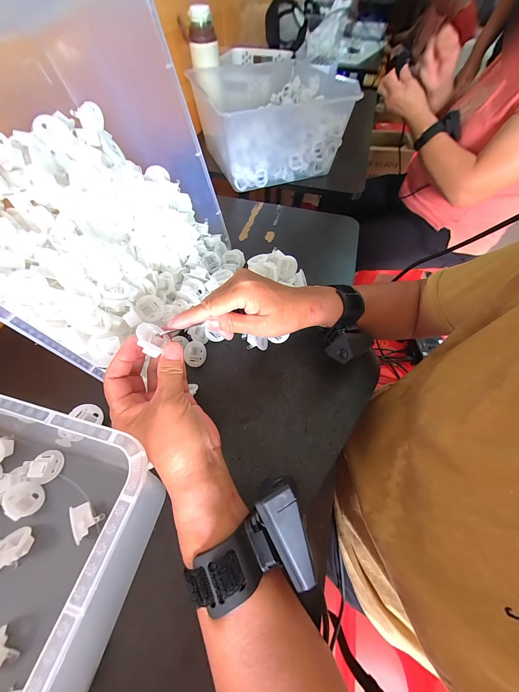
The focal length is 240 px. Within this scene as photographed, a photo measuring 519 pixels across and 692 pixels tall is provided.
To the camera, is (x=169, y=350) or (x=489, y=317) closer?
(x=169, y=350)

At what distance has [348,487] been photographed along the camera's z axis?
0.32m

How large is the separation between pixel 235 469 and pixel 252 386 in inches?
3.77

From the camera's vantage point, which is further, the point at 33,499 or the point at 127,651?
the point at 33,499

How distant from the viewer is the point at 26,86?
0.876 feet

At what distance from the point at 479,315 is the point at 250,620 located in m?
0.33

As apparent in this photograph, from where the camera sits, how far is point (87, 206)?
0.888ft

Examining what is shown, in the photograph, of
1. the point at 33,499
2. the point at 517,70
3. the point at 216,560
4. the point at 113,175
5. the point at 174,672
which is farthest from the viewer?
the point at 517,70

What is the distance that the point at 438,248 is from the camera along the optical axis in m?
0.77

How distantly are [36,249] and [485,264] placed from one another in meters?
0.47

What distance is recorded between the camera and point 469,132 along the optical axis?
1.958 ft

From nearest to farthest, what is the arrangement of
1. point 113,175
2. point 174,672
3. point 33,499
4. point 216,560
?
point 216,560 < point 174,672 < point 33,499 < point 113,175

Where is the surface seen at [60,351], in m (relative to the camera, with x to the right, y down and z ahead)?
(-0.172, 0.005, 0.208)

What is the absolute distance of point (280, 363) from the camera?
1.050 ft

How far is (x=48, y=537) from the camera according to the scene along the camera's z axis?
242mm

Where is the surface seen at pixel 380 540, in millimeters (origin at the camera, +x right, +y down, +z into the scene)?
(109, 176, 217)

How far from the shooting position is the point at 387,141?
3.541 feet

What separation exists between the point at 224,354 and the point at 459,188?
0.72 meters

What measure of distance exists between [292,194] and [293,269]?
35.1 cm

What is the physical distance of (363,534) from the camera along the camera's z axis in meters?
0.28

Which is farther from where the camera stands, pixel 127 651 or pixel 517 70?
pixel 517 70

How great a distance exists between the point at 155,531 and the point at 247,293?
0.25 metres

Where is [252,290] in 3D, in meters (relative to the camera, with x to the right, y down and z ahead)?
(-0.006, -0.052, 0.227)
